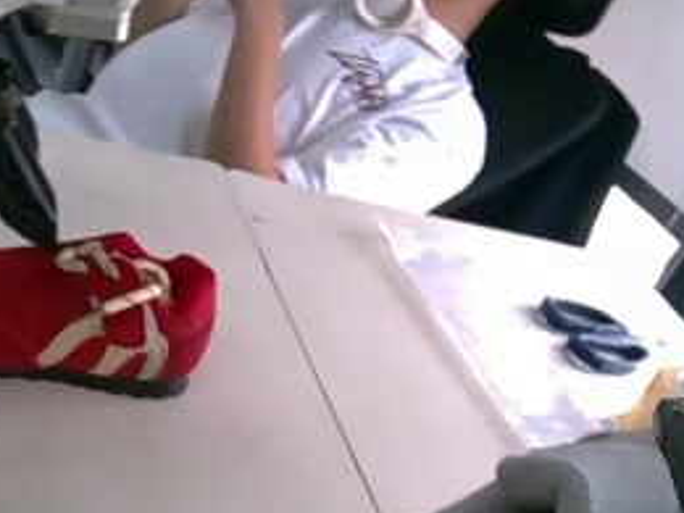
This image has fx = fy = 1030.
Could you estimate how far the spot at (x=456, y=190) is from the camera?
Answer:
roughly 1070 mm
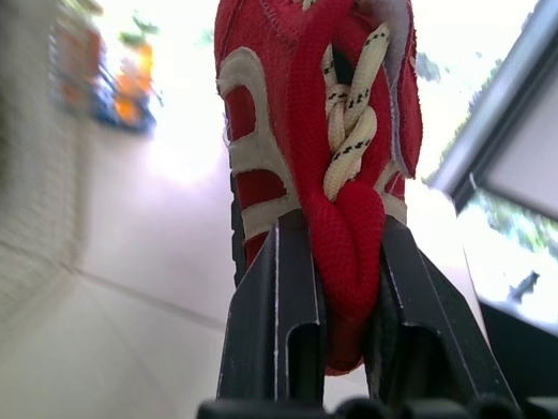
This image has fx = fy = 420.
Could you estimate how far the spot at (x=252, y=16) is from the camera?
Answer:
roughly 109 mm
